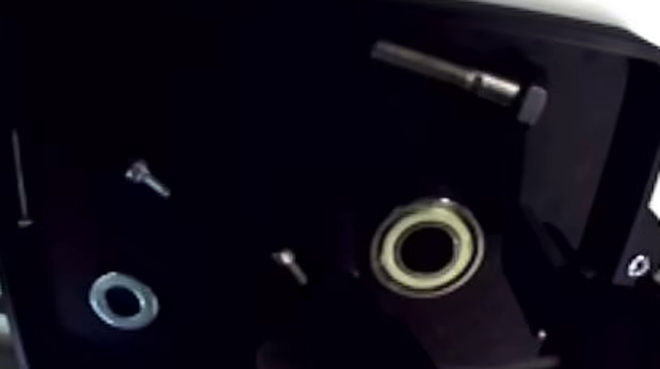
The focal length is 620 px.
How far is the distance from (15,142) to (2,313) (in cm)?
8.5

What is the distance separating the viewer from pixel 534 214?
0.541 feet

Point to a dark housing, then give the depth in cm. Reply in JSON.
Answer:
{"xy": [469, 329], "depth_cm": 19.5}

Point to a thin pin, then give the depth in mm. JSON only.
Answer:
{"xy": [19, 179], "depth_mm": 172}

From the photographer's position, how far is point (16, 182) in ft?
0.565

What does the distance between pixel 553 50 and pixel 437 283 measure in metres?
0.076

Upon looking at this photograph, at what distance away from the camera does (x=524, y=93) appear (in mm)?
150

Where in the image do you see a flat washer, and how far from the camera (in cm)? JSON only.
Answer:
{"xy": [123, 299], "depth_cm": 19.2}

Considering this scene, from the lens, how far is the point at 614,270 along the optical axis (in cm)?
17.8

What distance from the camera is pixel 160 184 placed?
6.79 inches

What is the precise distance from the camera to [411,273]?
0.592ft

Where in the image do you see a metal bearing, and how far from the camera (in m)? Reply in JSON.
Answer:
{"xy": [429, 254], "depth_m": 0.179}

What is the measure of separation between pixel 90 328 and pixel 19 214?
48 millimetres

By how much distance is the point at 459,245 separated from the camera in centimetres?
17.6

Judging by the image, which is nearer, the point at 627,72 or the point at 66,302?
the point at 627,72

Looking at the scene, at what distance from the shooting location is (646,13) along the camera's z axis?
0.530ft

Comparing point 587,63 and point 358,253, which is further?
point 358,253

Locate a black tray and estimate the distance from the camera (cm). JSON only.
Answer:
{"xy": [214, 56], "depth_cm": 15.6}

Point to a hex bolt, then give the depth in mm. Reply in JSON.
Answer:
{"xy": [453, 74], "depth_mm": 152}

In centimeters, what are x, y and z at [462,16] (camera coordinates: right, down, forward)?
(3.4, -4.2, 14.9)

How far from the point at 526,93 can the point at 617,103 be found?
0.119 feet

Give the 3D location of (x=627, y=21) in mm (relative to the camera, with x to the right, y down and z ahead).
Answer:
(89, -48, 163)
